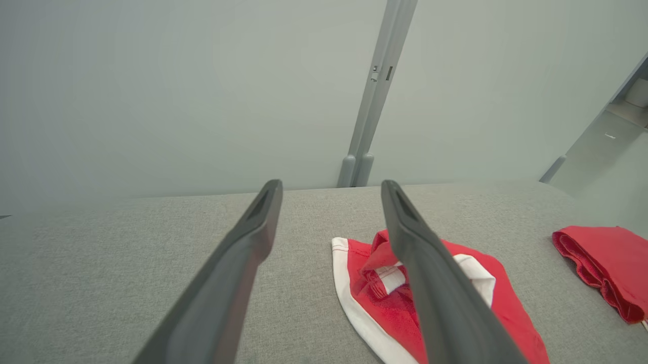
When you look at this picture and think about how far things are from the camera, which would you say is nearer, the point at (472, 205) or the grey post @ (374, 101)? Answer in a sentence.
The point at (472, 205) is nearer.

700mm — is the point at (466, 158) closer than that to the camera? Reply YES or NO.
NO

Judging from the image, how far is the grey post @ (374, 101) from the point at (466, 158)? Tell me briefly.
Close to 481mm.

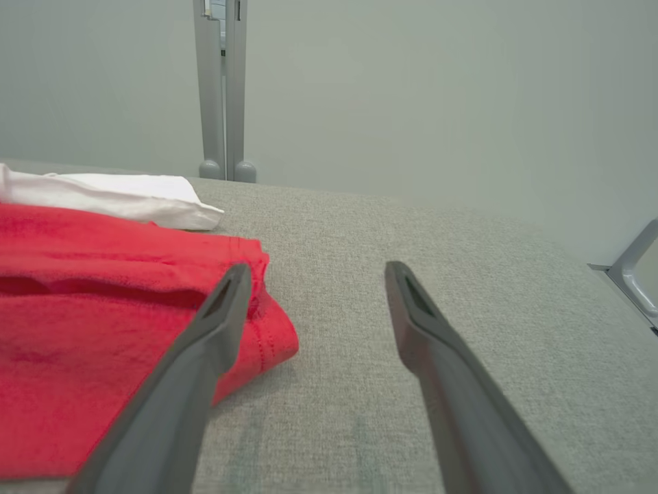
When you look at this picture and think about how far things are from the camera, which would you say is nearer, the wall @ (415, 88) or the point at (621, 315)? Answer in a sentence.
The point at (621, 315) is nearer.

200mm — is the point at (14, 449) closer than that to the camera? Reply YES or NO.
YES

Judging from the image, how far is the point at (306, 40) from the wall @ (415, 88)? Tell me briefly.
Close to 201mm.

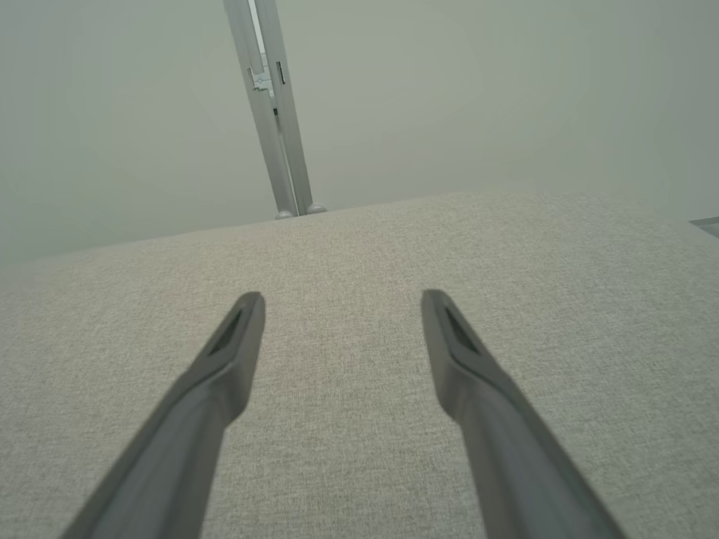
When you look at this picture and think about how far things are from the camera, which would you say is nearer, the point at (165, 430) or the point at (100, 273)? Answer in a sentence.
The point at (165, 430) is nearer.

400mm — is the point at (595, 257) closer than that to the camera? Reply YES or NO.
YES

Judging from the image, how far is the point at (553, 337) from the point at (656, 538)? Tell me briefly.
Close to 115mm.

